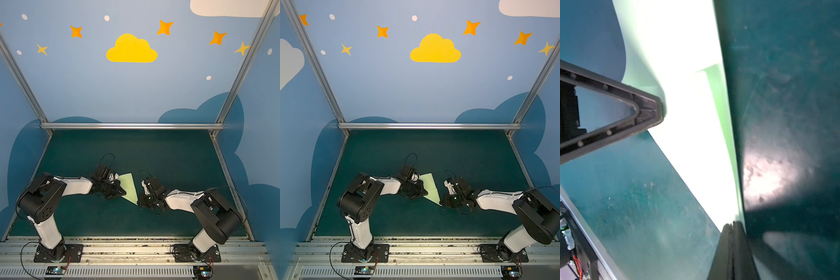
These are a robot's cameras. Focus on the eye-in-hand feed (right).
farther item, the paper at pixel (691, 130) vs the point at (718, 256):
The paper at pixel (691, 130)
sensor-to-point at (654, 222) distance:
16 cm
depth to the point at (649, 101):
12 cm
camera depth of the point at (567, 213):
38 cm
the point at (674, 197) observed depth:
13 cm
